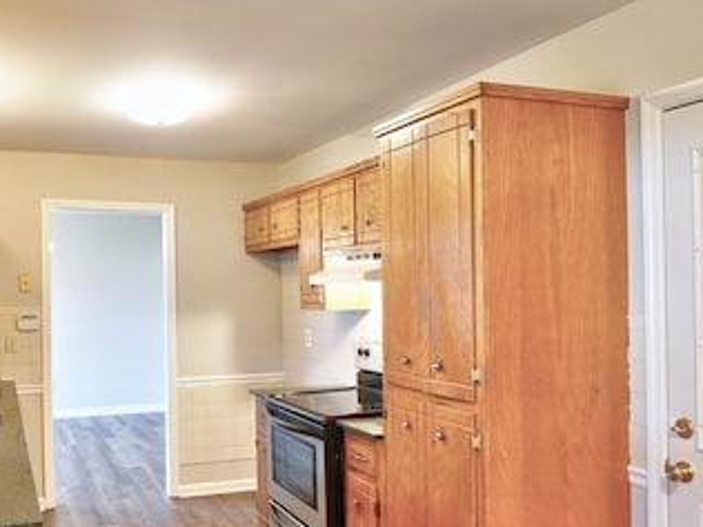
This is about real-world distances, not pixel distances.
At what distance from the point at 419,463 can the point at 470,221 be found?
0.93 m

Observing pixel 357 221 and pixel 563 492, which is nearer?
pixel 563 492

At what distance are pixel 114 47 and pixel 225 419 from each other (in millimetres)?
3158

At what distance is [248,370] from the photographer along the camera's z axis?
5055 millimetres

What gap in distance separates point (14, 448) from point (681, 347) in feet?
7.97

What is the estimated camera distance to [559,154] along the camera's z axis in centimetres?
247

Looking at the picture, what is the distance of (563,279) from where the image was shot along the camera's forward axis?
96.9 inches

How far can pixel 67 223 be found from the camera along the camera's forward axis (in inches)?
290

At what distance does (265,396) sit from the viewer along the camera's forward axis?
3.72 m

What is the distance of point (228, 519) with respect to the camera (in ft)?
14.0

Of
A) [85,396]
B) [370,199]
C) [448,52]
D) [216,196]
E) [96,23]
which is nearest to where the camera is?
[96,23]

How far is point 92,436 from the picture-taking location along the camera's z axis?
6.46 metres

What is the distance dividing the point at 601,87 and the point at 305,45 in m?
1.11

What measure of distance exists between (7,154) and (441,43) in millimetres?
3052

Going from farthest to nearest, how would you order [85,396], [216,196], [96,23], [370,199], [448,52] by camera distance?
1. [85,396]
2. [216,196]
3. [370,199]
4. [448,52]
5. [96,23]

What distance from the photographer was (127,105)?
3.31 metres

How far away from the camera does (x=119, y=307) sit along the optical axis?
7.69 meters

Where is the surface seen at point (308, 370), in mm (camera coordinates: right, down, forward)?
(-340, 778, 4806)

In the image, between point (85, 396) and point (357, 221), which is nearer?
point (357, 221)

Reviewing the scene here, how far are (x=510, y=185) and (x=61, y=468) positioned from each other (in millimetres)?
4650

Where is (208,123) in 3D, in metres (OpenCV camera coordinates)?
(-0.86, -0.83, 3.81)

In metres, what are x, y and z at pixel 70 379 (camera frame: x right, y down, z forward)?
(-3.39, 1.40, 7.40)
